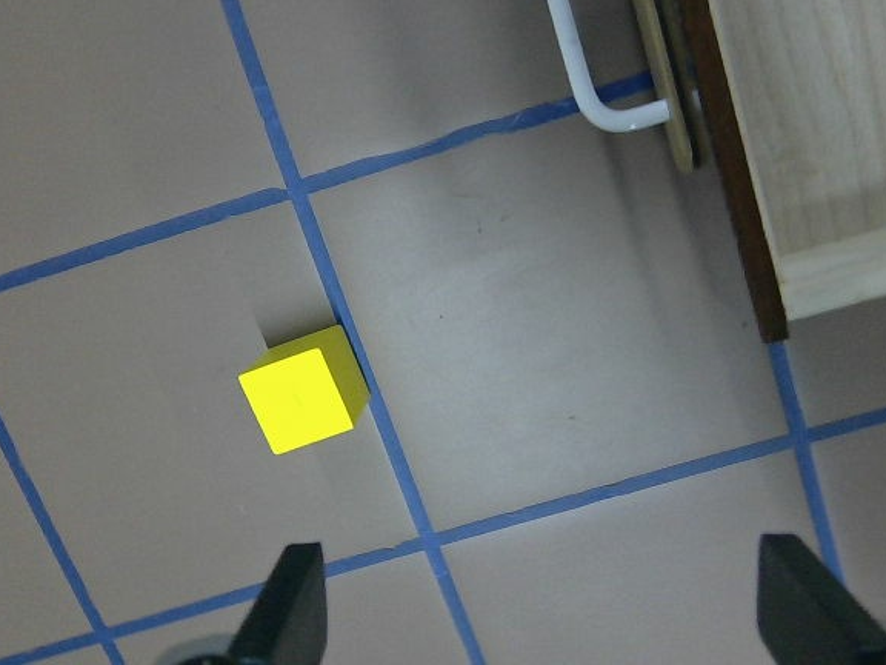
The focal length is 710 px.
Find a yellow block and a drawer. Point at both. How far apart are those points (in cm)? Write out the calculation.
Yellow block: at (305, 390), depth ~ 38.9 cm
Drawer: at (846, 94), depth ~ 38.3 cm
Difference across the image ~ 33.4 cm
Depth difference = 38.9 - 38.3 = 0.6 cm
Distance = sqrt(difference across the image**2 + depth difference**2) = sqrt(33.4**2 + 0.6**2) = 33.4 cm
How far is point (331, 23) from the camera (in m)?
0.39
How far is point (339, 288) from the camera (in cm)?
42.0
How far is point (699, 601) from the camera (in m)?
0.47
